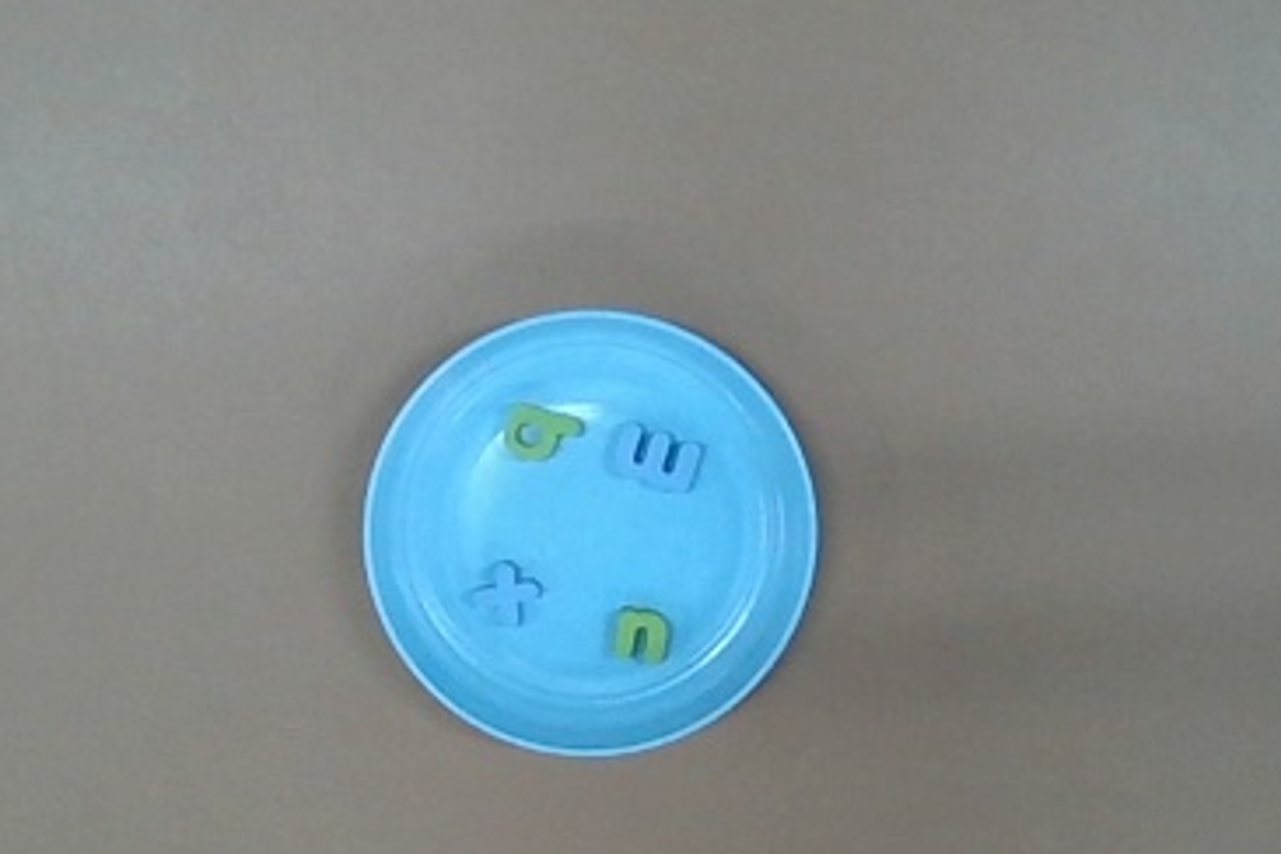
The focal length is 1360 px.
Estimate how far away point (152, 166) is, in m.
0.591
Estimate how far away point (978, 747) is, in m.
0.644
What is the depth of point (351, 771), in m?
0.636
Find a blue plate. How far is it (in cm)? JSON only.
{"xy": [593, 491], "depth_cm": 61.5}
